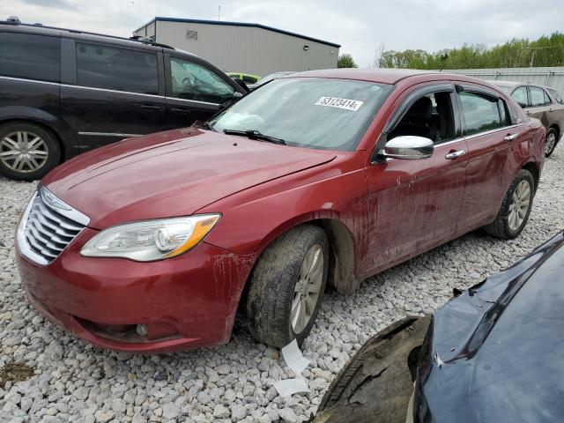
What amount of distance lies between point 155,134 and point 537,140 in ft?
11.6

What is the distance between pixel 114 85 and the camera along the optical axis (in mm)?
5688

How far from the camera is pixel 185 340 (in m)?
2.16

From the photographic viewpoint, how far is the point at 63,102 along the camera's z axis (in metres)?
5.37

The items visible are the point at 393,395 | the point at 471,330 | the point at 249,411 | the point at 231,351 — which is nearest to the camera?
the point at 471,330

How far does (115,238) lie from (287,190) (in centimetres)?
84

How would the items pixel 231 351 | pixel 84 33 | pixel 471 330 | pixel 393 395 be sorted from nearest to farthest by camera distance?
pixel 471 330 → pixel 393 395 → pixel 231 351 → pixel 84 33

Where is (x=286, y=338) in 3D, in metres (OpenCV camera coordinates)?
(0.03, 0.66, 2.45)

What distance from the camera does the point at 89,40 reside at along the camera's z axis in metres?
5.60

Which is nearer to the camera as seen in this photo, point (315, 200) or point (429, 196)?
point (315, 200)

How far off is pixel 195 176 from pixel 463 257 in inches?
111

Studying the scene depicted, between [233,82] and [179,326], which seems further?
[233,82]

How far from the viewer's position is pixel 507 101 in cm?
431

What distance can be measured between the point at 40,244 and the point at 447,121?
9.37ft

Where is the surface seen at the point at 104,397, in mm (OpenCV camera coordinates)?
(-827, 869, 2195)

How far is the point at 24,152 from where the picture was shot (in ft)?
17.6

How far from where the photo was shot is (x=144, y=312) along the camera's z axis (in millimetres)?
2020

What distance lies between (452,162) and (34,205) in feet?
8.87

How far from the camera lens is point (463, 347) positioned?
1.46m

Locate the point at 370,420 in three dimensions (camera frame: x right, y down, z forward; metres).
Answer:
(0.33, 0.78, 1.75)

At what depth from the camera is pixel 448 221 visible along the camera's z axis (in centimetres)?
350

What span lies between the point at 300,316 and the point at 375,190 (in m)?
0.84
